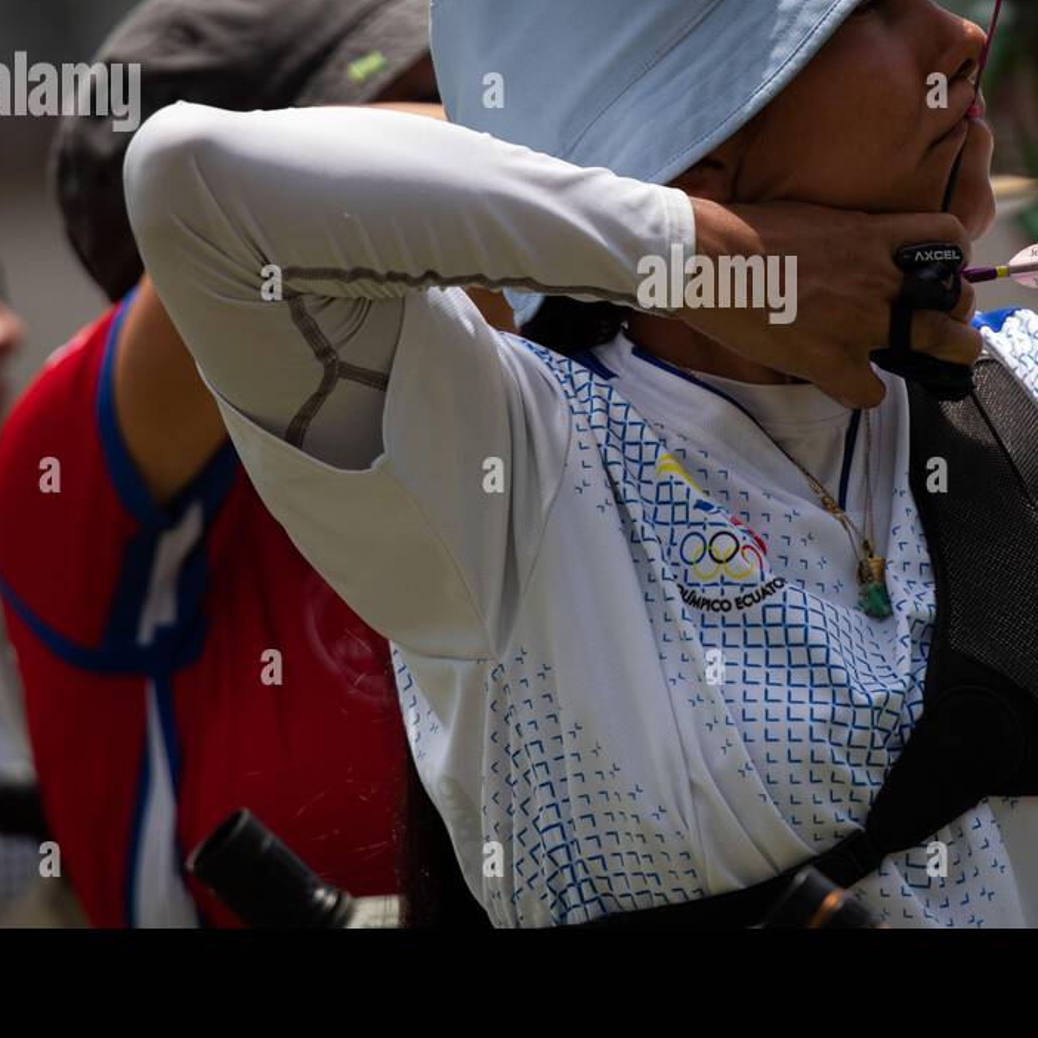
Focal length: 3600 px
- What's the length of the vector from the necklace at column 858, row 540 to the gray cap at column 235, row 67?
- 0.58 metres.
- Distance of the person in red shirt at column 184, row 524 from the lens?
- 2.00 metres.
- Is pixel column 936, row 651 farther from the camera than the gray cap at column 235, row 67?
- Nope.
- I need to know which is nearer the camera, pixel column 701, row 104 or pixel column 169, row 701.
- Pixel column 701, row 104.
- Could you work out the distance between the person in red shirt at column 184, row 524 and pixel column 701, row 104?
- 0.47 metres.
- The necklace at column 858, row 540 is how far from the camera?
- 1.70 metres.
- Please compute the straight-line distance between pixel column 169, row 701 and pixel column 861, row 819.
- 0.53 metres.
